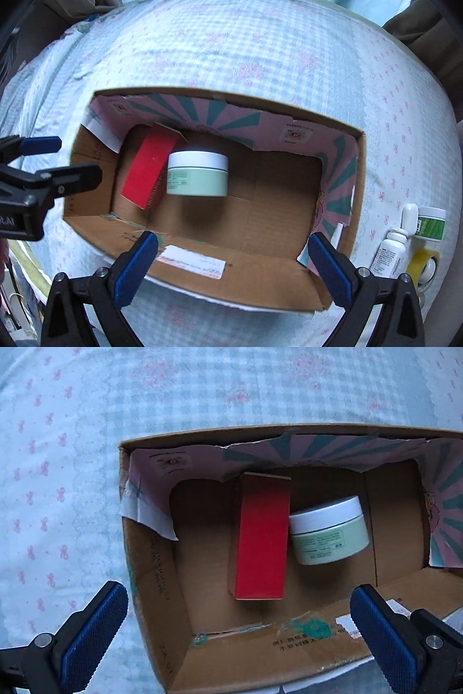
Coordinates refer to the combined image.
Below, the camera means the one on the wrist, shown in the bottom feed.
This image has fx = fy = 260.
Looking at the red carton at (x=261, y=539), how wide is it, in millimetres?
Around 41 mm, I'd say.

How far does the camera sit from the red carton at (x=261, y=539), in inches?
I'd estimate 8.1 in.

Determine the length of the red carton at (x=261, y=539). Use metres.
around 0.102 m

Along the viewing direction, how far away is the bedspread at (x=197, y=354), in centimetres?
Somewhere near 25.0 cm.

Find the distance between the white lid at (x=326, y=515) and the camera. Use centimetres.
Close to 19.3 cm.

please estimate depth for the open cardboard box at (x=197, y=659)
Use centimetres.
Roughly 18.3 cm from the viewpoint.

